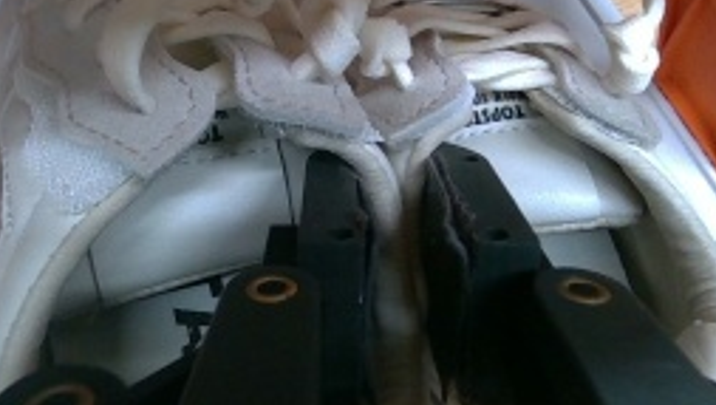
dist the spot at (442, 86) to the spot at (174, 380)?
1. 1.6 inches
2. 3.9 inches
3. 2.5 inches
3
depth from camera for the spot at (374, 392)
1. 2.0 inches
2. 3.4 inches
2
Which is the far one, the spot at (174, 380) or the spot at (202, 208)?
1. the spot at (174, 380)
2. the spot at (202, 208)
2
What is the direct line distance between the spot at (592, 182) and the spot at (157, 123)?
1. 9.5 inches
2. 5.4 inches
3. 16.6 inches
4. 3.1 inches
4
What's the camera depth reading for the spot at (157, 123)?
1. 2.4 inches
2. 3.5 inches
2
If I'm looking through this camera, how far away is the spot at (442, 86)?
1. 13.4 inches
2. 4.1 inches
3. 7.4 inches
2
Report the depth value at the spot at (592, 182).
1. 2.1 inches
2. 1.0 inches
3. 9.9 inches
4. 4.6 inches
4
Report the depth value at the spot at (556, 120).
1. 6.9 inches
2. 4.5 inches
2
